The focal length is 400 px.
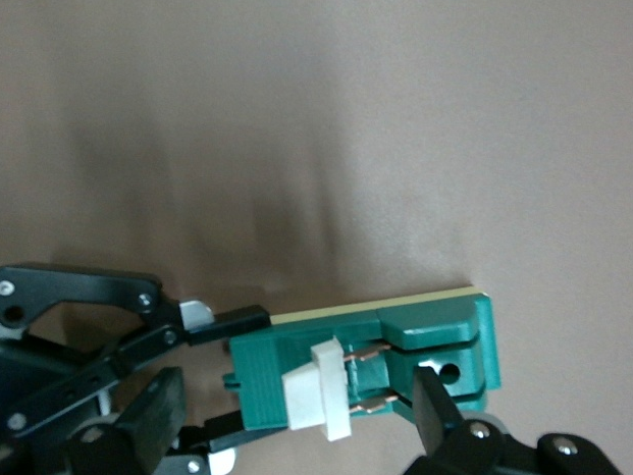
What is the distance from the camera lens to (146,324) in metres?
0.167

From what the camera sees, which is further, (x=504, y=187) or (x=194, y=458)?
(x=504, y=187)

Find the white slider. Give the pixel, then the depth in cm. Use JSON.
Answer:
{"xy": [315, 390], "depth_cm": 15.6}

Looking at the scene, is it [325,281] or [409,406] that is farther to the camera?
[325,281]

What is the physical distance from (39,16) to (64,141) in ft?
0.199

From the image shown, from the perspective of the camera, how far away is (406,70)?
19.2 centimetres

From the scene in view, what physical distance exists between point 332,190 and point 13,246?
0.545ft

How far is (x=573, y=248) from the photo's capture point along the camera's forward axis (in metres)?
0.197

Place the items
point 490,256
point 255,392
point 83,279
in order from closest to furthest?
point 83,279, point 255,392, point 490,256

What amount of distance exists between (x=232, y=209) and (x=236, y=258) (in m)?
0.025

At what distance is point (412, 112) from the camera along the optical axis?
19.3 centimetres

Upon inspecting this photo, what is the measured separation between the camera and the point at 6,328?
15.1 centimetres

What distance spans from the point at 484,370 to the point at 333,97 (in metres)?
0.146

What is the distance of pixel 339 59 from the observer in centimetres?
19.2

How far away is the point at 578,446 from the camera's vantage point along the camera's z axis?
93 mm

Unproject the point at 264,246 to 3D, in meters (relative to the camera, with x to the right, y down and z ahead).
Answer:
(-0.026, 0.004, 0.200)

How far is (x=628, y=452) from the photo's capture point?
204 millimetres

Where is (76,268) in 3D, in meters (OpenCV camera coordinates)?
(-0.097, 0.013, 0.160)
